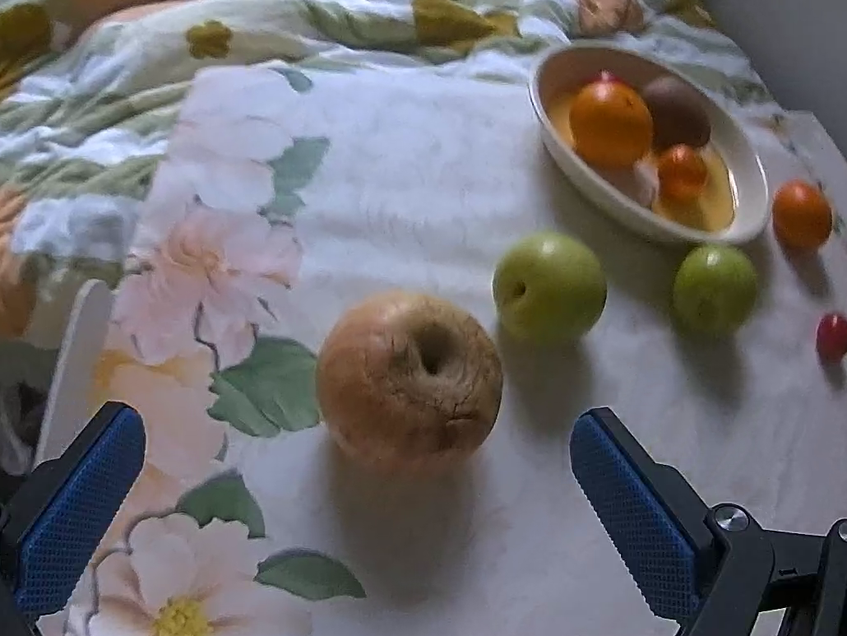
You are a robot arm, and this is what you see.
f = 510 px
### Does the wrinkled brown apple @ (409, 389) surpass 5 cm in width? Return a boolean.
true

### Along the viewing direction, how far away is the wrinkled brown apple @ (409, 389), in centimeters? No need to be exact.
Close to 16 cm.

